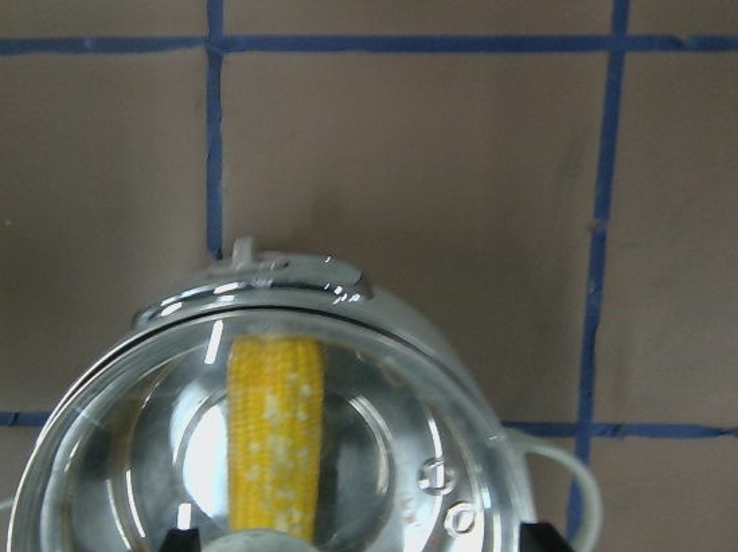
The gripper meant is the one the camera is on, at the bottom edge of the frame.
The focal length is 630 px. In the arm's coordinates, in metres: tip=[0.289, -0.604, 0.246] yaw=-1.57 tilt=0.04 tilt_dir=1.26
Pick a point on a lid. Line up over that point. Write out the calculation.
Lid: pixel (305, 423)
Where the gripper would land: (346, 387)
Error right in the image ≈ -0.022 m
Error up in the image ≈ -0.011 m
Image right, in the arm's axes = (cos(yaw), sin(yaw)) = (cos(-1.57), sin(-1.57)) = (0.001, -1.000)
Image up, in the arm's axes = (-sin(yaw), cos(yaw)) = (1.000, 0.001)
Move = error right × image right + error up × image up = -0.022 × (0.001, -1.000) + (-0.011) × (1.000, 0.001) = (-0.011, 0.022) m
New position = tip + move = (0.289, -0.604) + (-0.011, 0.022) = (0.278, -0.582) m
Distance to move = √((-0.011)² + 0.022²) = 0.025 m
Lined up already (within 0.02 m)? 0.025 ≥ 0.02, so no
